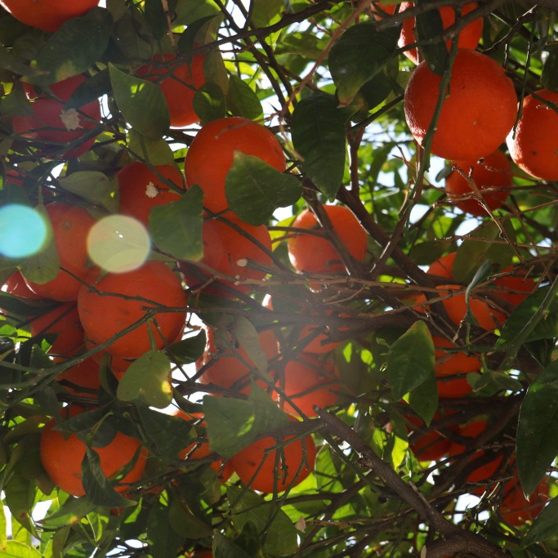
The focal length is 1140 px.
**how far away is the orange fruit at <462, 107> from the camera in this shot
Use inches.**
30.0 inches

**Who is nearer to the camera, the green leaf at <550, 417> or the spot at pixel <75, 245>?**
the green leaf at <550, 417>

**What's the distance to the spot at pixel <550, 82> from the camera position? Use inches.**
33.5 inches

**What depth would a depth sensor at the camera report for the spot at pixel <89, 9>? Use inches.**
30.1 inches

